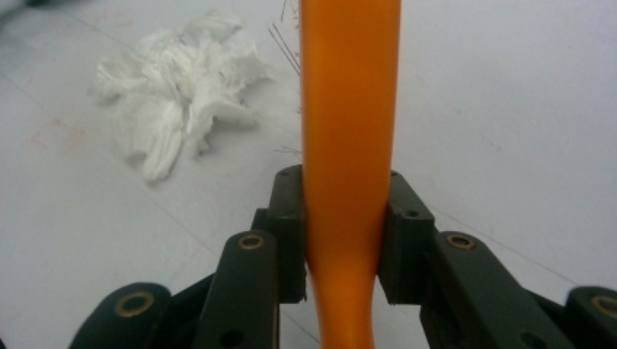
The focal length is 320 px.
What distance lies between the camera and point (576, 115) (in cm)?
19.3

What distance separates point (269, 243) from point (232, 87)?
0.198m

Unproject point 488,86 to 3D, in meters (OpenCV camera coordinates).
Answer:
(0.122, -0.059, 0.213)

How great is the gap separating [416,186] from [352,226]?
115 millimetres

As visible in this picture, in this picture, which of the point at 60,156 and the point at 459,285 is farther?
the point at 60,156

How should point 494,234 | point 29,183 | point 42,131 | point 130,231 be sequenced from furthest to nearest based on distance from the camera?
point 42,131 > point 29,183 > point 130,231 > point 494,234

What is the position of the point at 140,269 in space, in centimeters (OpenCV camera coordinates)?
(-9.8, 5.6, 18.4)

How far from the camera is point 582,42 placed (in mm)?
220

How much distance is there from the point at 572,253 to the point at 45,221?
12.36 inches

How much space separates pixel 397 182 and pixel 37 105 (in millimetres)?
329

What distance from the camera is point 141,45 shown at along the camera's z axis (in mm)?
296

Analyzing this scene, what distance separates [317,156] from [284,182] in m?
0.021

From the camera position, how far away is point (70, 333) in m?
0.172

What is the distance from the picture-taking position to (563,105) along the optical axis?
0.648 feet

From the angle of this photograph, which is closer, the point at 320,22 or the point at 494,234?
the point at 320,22

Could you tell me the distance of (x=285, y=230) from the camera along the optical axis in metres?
0.076

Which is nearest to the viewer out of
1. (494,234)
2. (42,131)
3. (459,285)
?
(459,285)

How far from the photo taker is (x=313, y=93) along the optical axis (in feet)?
0.244

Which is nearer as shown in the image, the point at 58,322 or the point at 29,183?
the point at 58,322

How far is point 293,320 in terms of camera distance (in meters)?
0.158

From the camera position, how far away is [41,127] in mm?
262

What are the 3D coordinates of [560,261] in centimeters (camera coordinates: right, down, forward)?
(12.5, 4.3, 15.5)

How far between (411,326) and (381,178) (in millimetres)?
104
